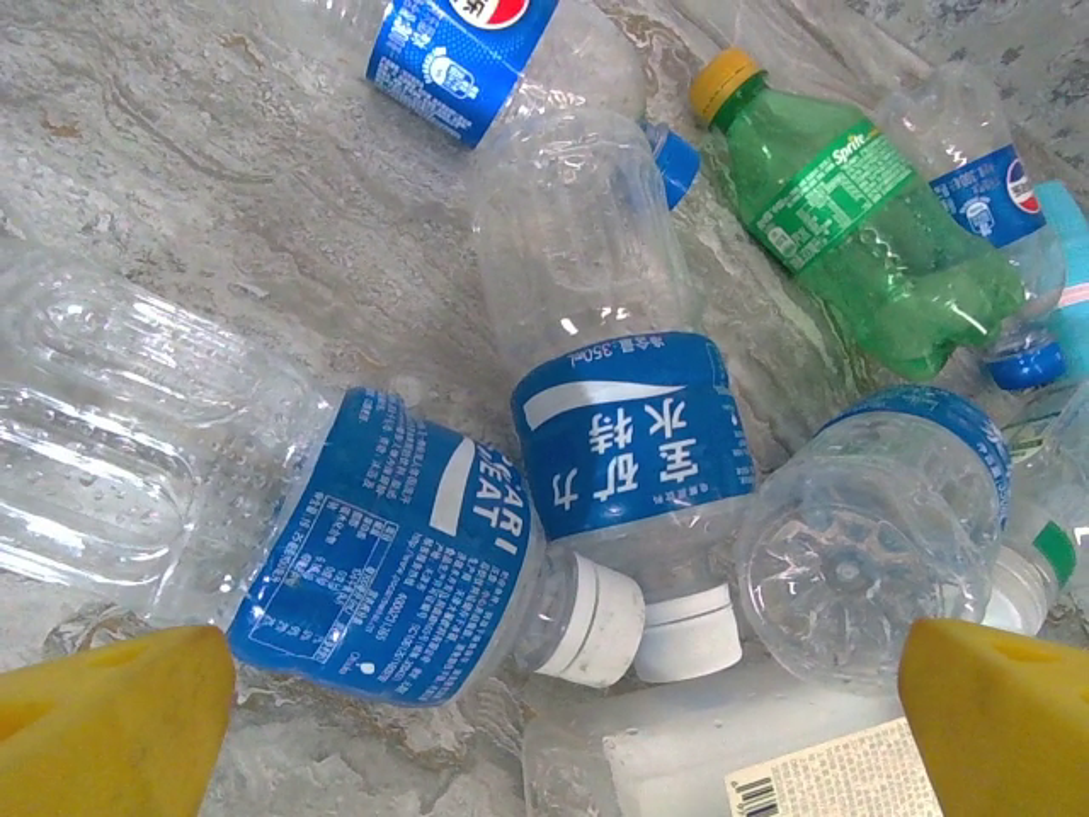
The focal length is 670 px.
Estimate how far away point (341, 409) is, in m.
0.139
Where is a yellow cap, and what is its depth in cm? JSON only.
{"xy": [727, 72], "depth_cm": 27.8}
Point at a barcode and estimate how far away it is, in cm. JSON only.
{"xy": [754, 790], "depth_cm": 15.2}
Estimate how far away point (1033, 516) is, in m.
0.253
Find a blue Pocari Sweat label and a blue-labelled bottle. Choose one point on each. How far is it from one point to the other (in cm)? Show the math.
Blue Pocari Sweat label: at (380, 594), depth ≈ 12.8 cm
Blue-labelled bottle: at (621, 404), depth ≈ 16.8 cm
Gap in the image plane ≈ 6.3 cm
Depth gap = 16.8 − 12.8 = 4.0 cm
Distance = √(gap in the image plane² + depth gap²) = √(6.3² + 4.0²) = 7.5 cm
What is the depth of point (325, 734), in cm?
16.9
